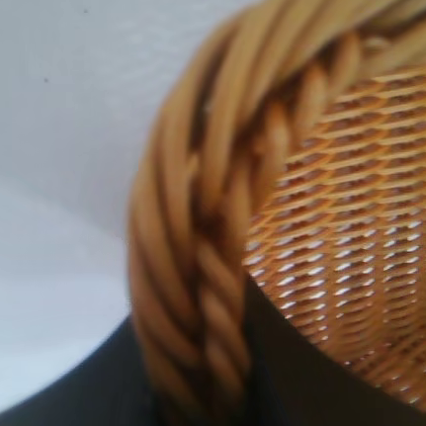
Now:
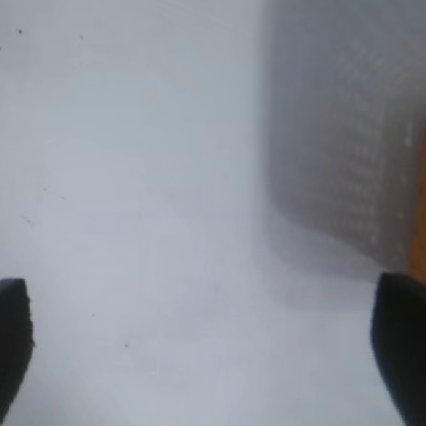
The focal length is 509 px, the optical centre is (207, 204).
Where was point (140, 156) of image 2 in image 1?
out of view
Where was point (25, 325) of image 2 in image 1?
on the gripper
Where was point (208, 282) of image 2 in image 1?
out of view
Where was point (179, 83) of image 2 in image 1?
out of view
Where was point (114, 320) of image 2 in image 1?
out of view
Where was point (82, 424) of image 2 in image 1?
out of view
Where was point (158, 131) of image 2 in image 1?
out of view
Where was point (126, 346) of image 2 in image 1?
out of view
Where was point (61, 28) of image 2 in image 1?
out of view
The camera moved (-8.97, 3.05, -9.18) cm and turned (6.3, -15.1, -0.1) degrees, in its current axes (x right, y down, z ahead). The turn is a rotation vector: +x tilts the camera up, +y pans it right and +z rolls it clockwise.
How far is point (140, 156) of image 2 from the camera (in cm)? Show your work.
In image 1: out of view, so can't triangulate
Estimated depth ≈ 28.7 cm
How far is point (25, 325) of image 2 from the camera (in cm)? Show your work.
In image 1: it moves with the camera, so can't triangulate
Estimated depth ≈ 12.1 cm
